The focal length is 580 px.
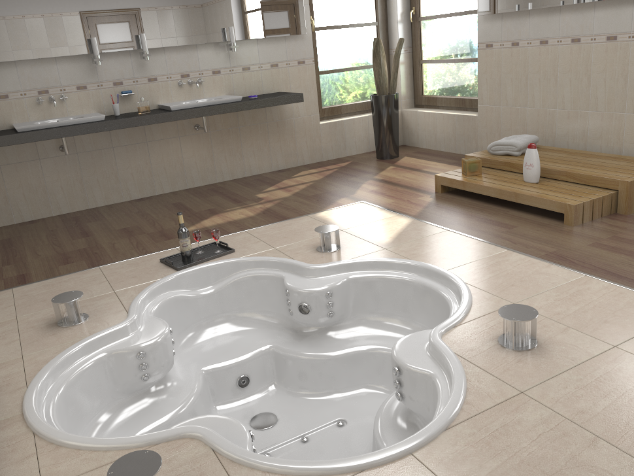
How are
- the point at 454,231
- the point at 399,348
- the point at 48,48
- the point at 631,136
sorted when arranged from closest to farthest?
the point at 399,348
the point at 454,231
the point at 631,136
the point at 48,48

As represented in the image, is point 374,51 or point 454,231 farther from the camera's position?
point 374,51

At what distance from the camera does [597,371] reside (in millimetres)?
2077

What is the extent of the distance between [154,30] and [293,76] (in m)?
1.44

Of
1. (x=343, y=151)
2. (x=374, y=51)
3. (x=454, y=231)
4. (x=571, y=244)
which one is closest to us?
(x=571, y=244)

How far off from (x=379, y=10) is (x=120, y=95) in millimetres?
2995

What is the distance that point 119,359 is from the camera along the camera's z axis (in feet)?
8.83

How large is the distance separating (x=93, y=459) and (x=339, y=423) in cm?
139

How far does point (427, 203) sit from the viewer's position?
4.33 m

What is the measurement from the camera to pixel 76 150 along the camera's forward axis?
502 cm

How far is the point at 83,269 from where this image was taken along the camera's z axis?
3.64 m

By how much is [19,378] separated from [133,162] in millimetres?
3150

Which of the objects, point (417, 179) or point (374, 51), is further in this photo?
point (374, 51)

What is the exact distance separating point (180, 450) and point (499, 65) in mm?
4522

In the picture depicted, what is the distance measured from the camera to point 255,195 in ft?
16.6

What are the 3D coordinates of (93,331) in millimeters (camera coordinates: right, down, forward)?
(-1070, 450, 2779)

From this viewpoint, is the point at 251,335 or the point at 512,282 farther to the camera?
the point at 251,335

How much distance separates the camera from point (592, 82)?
14.6 feet

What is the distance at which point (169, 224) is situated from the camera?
14.6 feet

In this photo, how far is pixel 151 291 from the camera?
10.4ft

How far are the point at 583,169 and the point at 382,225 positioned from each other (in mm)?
1435

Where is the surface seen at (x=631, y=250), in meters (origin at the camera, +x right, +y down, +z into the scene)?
(1.68, 0.07, 3.10)

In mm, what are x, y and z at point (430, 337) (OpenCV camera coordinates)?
(468, 408, 2390)
